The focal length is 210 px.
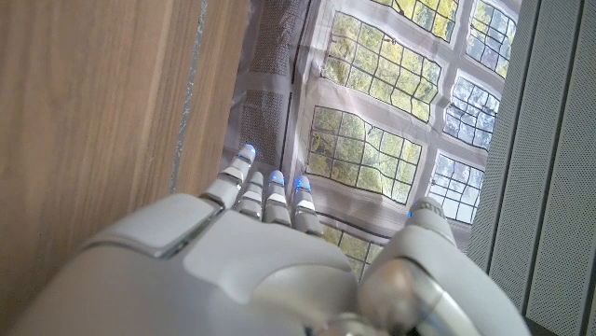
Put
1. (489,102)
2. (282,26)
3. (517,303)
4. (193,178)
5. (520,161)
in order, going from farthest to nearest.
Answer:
(520,161) > (517,303) > (489,102) > (282,26) > (193,178)

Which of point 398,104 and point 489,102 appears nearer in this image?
point 398,104

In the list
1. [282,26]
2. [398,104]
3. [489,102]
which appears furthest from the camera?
[489,102]

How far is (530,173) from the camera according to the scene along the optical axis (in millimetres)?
1149

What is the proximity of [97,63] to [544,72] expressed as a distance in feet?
6.165

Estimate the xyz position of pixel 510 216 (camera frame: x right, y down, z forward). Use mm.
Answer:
(1213, 219, 1200)

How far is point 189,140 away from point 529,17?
80.49 inches

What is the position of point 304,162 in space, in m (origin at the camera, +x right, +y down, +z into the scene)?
(0.006, -0.030, 0.554)

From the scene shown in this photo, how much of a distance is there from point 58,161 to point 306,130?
45.0 centimetres

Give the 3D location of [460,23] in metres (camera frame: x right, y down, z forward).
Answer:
(0.463, -0.407, 0.603)

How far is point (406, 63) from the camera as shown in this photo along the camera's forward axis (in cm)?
56.0

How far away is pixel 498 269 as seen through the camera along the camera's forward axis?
120.5 cm

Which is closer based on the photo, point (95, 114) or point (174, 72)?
point (95, 114)

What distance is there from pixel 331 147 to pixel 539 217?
1315 mm

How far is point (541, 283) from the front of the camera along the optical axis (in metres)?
1.020

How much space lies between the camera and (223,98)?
44.9cm

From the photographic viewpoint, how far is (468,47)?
24.23 inches

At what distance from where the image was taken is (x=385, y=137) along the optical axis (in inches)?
21.93

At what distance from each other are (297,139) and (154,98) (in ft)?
1.184

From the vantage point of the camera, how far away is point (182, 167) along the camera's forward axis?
1.000 feet

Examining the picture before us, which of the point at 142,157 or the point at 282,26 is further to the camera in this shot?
the point at 282,26

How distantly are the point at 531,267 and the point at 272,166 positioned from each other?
1443 millimetres

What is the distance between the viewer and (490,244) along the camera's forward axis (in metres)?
1.270
